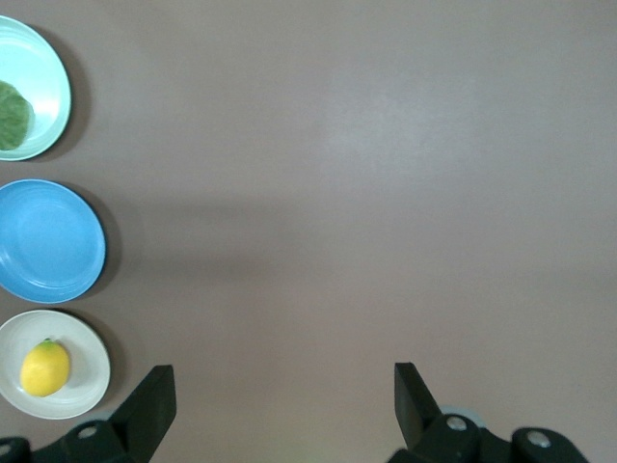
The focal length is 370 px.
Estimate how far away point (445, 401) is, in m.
0.647
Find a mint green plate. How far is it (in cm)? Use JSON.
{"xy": [31, 67], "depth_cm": 55.0}
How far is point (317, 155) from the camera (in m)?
0.572
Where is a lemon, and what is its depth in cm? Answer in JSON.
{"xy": [45, 367], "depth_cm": 58.2}
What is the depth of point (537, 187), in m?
0.575
